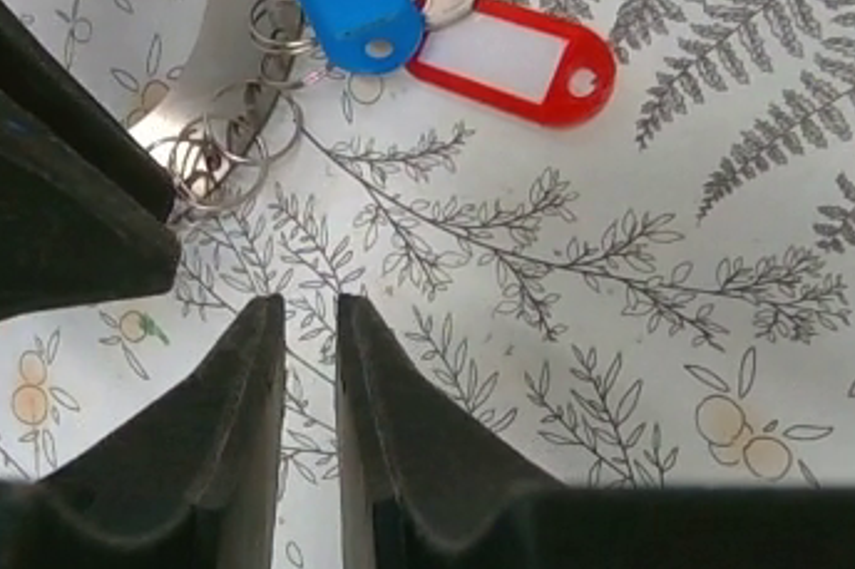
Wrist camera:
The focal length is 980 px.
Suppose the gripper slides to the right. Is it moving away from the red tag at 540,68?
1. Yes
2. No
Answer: 2.
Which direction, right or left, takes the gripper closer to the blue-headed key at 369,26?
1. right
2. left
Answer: 1.
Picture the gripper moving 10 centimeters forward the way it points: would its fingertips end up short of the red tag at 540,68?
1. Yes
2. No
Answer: 2.
